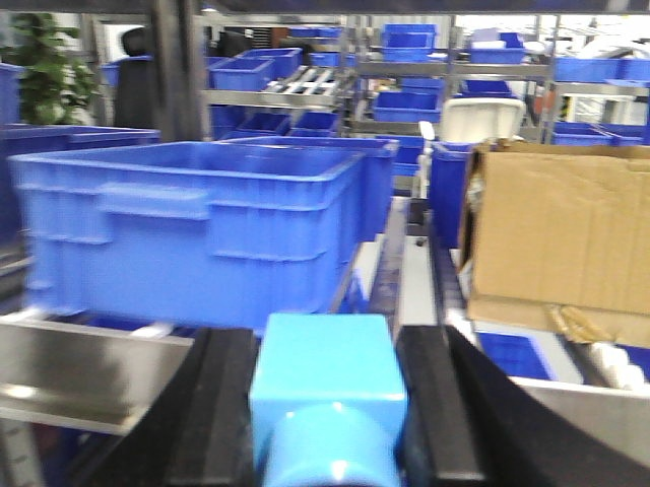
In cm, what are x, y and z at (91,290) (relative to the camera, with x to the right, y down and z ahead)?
(-22.4, 6.1, 48.6)

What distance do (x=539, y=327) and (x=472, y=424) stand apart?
0.462 meters

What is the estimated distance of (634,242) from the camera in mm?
462

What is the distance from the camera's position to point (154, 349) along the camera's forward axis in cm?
48.6

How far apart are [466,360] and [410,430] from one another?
0.018 metres

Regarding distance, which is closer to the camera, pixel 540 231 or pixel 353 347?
pixel 353 347

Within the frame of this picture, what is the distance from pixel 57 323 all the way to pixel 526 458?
52.7 centimetres

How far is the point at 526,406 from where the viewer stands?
82 mm

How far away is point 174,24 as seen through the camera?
0.877m

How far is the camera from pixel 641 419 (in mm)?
405

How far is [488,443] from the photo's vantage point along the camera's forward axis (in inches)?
3.15

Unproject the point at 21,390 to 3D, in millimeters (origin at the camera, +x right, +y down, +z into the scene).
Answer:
(-293, 159, 489)

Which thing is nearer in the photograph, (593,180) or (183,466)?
(183,466)

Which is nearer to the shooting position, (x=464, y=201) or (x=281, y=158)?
(x=464, y=201)

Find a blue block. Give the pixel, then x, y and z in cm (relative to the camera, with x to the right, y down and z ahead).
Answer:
[325,355], at (0.0, 2.6, 10.3)

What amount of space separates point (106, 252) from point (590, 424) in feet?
1.487

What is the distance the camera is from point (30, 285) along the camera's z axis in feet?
1.737

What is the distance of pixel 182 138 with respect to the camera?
35.74 inches
